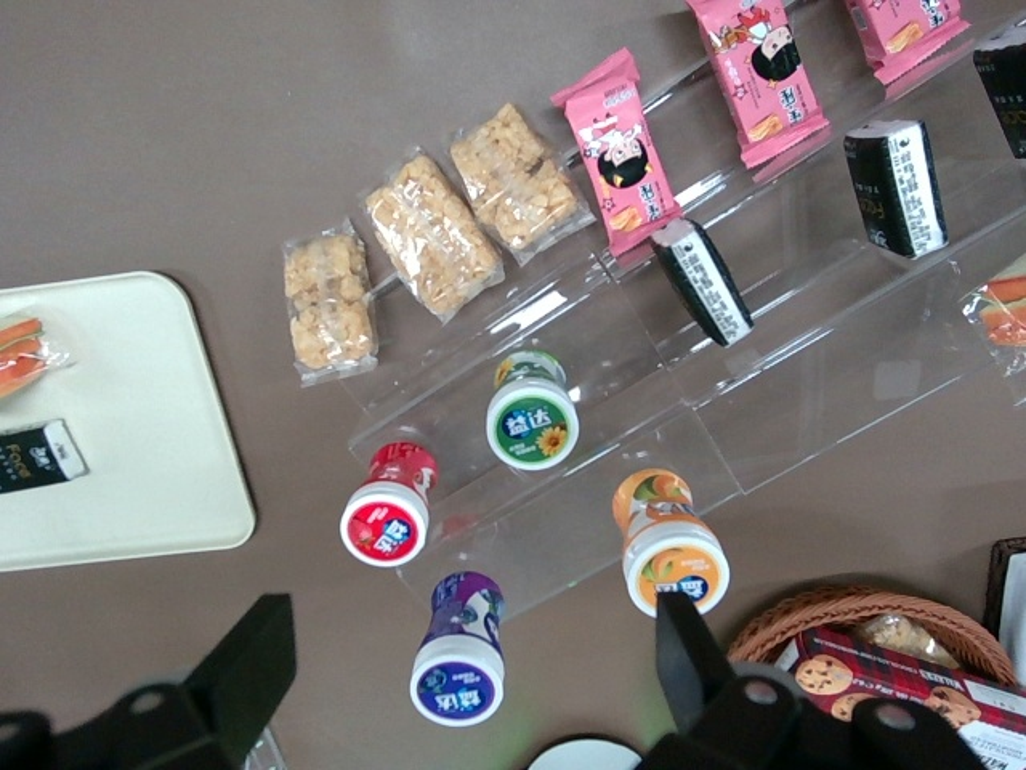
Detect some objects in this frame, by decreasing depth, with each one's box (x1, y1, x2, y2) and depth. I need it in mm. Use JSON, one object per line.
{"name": "brown wicker basket", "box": [728, 586, 1018, 687], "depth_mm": 560}
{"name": "white tray", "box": [0, 273, 255, 571], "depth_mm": 550}
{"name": "black snack box", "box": [0, 419, 88, 494], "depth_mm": 538}
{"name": "red cookie box", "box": [776, 629, 1026, 770], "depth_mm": 531}
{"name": "clear acrylic display stand", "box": [345, 0, 1026, 616], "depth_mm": 522}
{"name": "pink snack packet", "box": [551, 48, 681, 257], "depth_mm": 405}
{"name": "pink snack packet", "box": [686, 0, 829, 168], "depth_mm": 391}
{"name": "black snack box", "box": [651, 218, 753, 346], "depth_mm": 359}
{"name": "purple bottle", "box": [410, 571, 505, 727], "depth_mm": 355}
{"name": "black snack box", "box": [843, 120, 947, 258], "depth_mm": 342}
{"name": "orange bottle", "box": [612, 468, 729, 616], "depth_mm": 326}

